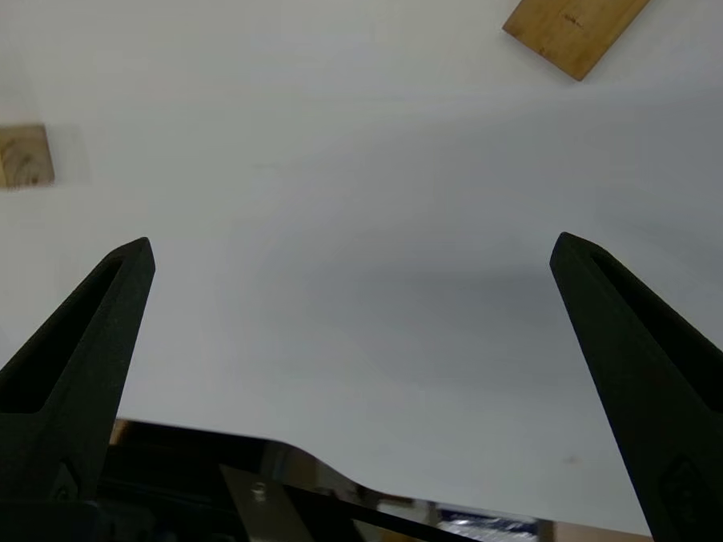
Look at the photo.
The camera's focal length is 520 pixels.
Guess how far the spot at (181, 419) is from the lens. [m] Tell me briefly. Looks like 0.347 meters.
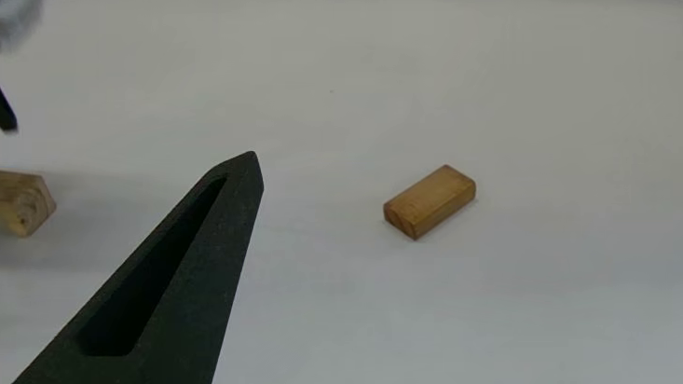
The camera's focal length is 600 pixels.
Guess how far the spot at (317, 147) is from the lens. [m] Tell me briefly. Looks like 0.460 meters.
